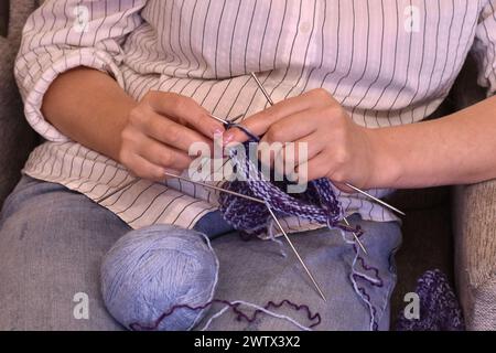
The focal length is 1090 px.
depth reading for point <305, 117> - 81 cm
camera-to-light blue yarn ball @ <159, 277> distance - 81 cm
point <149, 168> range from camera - 87 cm
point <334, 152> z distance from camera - 83 cm
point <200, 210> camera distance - 92 cm
